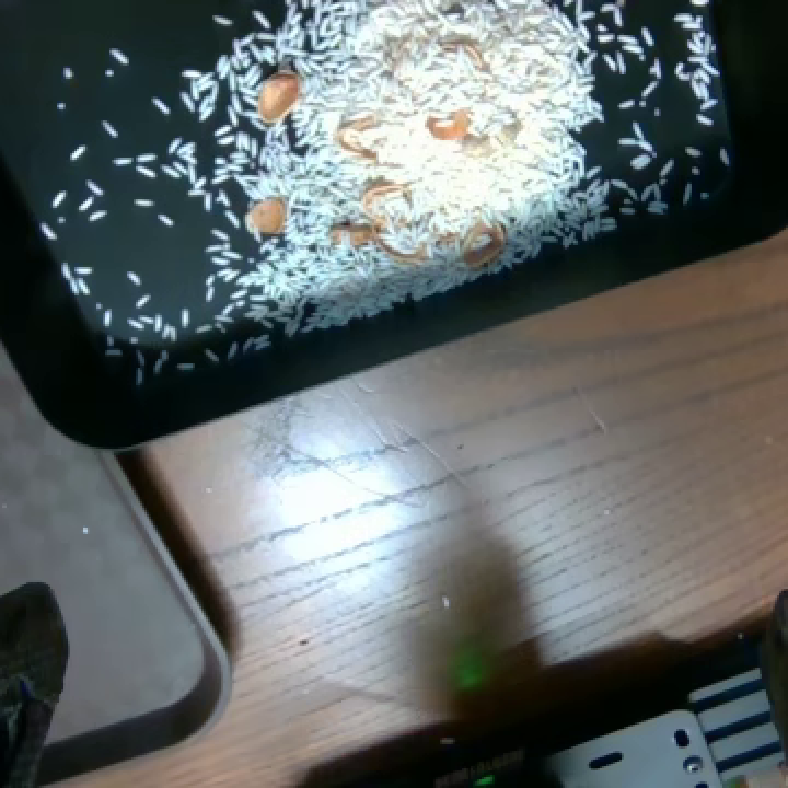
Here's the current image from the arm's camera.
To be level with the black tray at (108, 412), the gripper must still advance seventeen centimetres.
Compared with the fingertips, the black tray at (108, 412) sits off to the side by eleven centimetres to the left.
